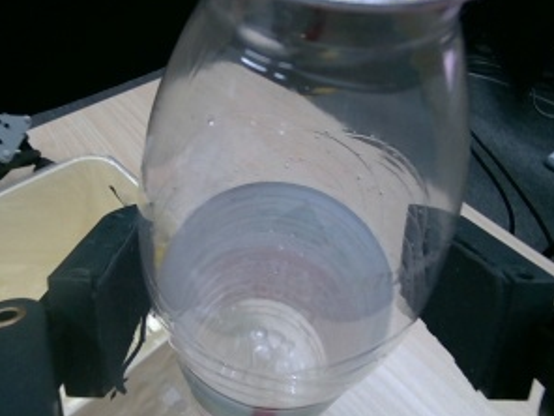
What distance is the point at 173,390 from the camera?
25.3 cm

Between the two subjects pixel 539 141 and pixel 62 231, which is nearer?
pixel 62 231

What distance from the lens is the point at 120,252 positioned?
0.075 meters

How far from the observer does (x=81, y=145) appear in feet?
1.639

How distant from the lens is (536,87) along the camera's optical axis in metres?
1.920

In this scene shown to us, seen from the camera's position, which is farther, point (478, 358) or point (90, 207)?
point (90, 207)

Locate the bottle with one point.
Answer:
(296,210)

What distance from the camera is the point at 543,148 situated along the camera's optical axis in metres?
1.634

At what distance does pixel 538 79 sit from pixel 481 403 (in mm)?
1992

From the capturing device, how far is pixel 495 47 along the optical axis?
196.1 cm

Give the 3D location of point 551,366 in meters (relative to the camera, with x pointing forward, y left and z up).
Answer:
(0.072, -0.045, -0.026)

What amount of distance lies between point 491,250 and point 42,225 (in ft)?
1.020

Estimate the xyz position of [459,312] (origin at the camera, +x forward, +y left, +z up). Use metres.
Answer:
(0.085, -0.036, -0.021)

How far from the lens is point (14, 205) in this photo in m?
0.271

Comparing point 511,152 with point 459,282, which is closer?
point 459,282

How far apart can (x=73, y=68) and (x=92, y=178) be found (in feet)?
2.669

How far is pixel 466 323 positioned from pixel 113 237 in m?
0.072

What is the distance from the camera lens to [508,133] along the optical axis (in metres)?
1.675
